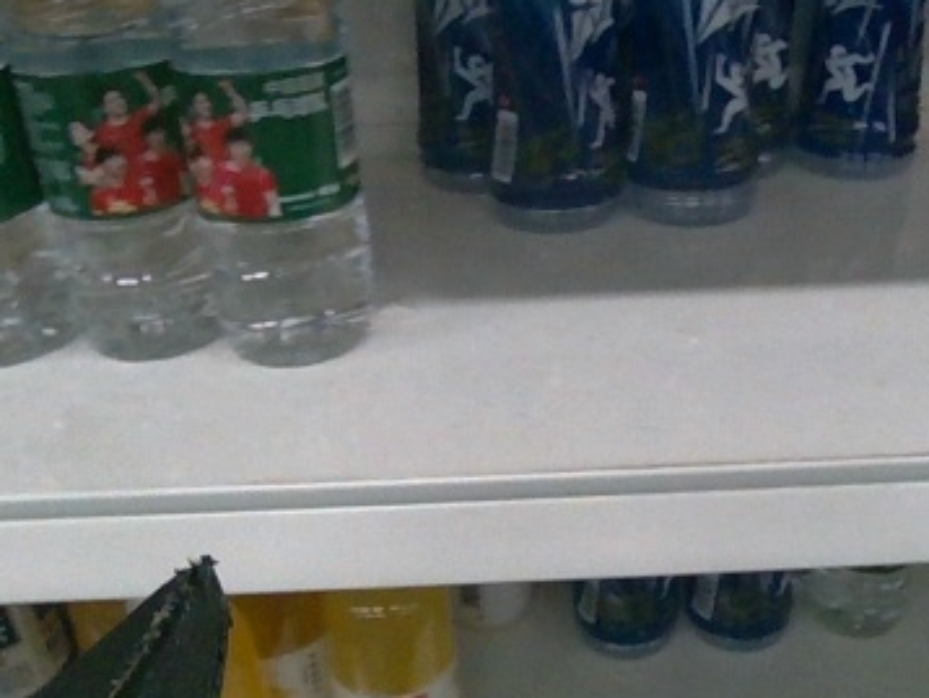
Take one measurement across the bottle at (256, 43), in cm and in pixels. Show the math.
Real span ~ 5.6 cm
Endpoints: (175, 54), (340, 32)
Apparent span = sqrt((340 - 175)**2 + (54 - 32)**2) = 166 px
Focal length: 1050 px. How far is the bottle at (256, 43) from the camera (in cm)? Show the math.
Distance = focal length * real span / apparent span = 1050 * 5.6 / 166 = 35.4 cm
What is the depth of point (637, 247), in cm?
51.3
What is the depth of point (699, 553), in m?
0.351
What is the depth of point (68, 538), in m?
0.338
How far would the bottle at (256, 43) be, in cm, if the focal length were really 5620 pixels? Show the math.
Distance = focal length * real span / apparent span = 5620 * 5.6 / 166 = 189.6 cm
